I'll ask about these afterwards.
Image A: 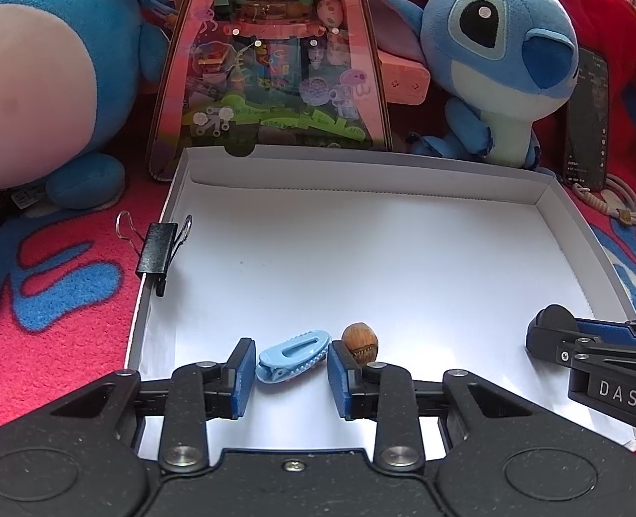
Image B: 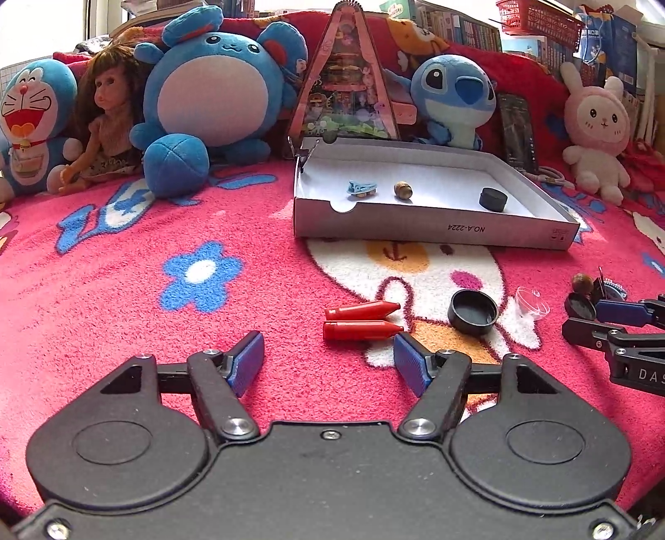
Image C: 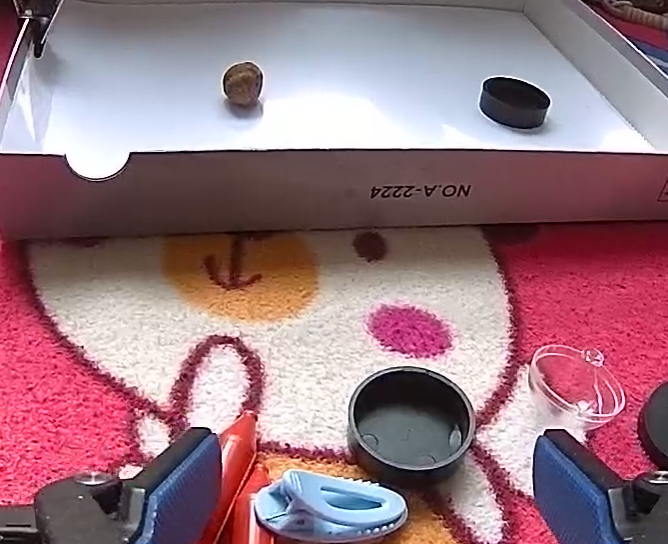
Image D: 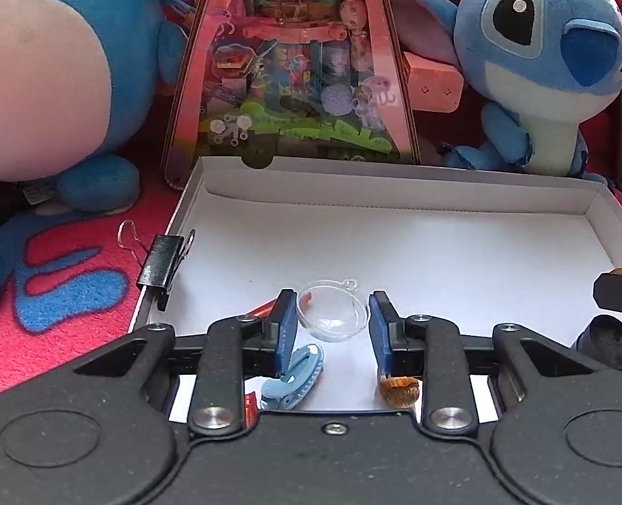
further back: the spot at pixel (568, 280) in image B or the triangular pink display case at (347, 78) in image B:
the triangular pink display case at (347, 78) in image B
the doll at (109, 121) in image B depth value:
34.4 centimeters
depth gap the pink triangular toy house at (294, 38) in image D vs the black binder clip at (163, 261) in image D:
3.4 centimeters
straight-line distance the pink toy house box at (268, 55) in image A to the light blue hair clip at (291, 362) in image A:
18.2 centimeters
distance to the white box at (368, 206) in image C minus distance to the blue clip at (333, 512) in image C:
9.4 centimeters
